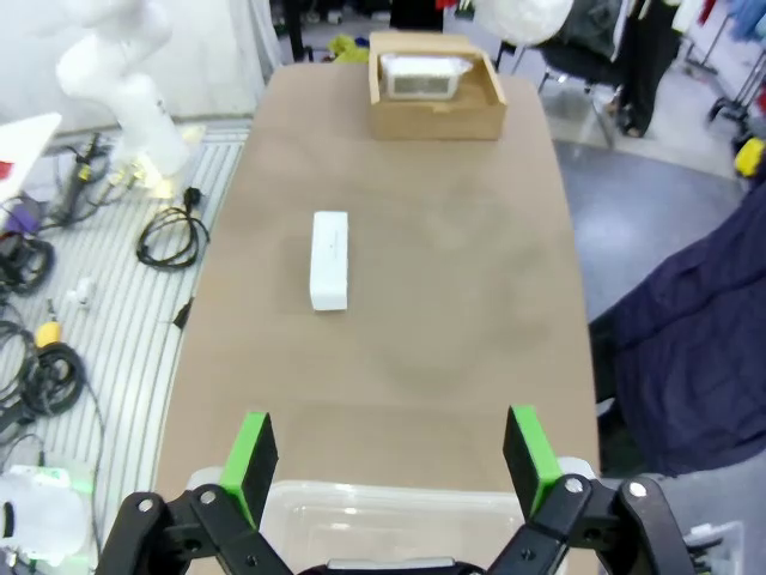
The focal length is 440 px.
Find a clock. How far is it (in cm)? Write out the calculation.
Pixel: (329, 256)
Opposite edges: (328, 311), (329, 211)
Size in the image = sqrt((329 - 328)^2 + (311 - 211)^2) = 100 px
Actual size ≈ 14.1 cm
Distance from the camera = focal length * actual size / size in the image = 440 * 14.1 / 100 = 62.0 cm
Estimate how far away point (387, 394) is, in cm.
56.3
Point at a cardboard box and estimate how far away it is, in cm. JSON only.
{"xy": [437, 108], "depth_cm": 71.1}
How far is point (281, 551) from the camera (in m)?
0.462
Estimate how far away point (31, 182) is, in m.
0.968
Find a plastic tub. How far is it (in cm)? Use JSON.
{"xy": [395, 516], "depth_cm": 49.0}
